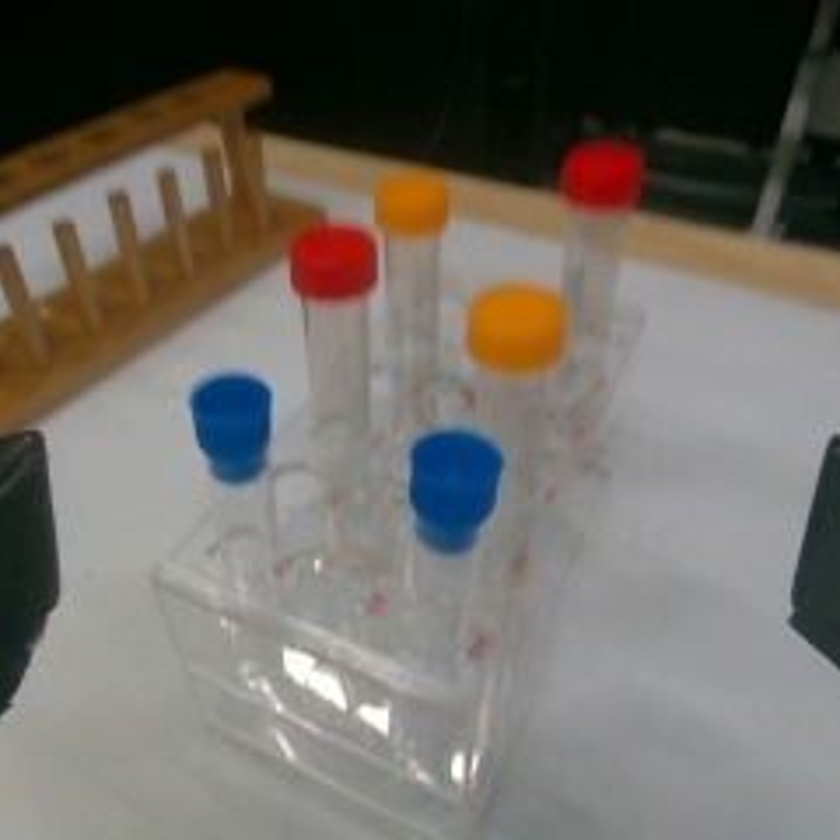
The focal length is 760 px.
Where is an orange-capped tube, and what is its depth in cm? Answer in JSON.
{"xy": [516, 334], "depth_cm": 15.7}
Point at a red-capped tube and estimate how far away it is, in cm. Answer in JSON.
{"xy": [337, 267], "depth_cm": 17.2}
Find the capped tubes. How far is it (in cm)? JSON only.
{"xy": [428, 351], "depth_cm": 24.2}
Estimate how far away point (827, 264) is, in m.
0.432
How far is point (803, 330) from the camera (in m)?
0.352
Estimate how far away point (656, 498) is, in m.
0.279
